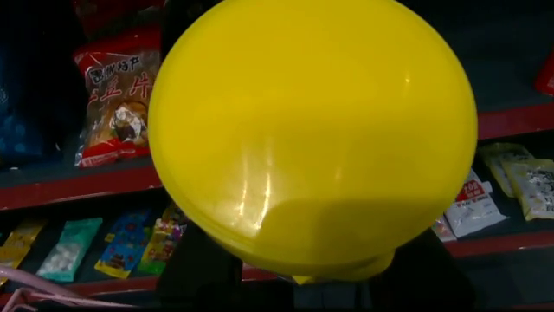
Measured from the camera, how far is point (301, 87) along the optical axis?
6.3cm

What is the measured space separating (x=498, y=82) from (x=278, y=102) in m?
0.562

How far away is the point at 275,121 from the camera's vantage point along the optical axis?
0.202ft

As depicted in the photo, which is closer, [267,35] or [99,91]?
[267,35]

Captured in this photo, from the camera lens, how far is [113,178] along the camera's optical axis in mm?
492

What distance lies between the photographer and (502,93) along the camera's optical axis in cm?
44.8

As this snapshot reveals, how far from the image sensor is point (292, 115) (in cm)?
6.2

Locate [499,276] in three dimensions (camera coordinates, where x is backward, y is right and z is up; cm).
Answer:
(-101.3, 79.6, -41.1)

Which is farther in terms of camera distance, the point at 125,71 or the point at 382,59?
the point at 125,71

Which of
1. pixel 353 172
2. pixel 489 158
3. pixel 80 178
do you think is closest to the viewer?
pixel 353 172

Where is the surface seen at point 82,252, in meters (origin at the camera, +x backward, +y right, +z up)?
(-0.870, -0.612, -0.283)

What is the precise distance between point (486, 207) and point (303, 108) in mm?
858

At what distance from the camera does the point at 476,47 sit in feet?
1.811

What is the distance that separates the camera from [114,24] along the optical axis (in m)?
0.577

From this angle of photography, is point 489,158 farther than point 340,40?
Yes

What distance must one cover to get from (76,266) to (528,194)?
1288 millimetres

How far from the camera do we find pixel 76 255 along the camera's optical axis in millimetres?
865

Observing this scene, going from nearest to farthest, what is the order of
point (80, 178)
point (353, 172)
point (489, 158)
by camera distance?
point (353, 172)
point (80, 178)
point (489, 158)

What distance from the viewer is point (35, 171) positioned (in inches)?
21.06

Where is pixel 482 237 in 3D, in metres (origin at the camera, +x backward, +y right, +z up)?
(-0.701, 0.511, -0.190)

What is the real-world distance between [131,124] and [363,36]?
19.89 inches

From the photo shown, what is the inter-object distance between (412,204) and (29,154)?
0.701 metres

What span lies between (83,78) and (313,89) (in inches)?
24.93
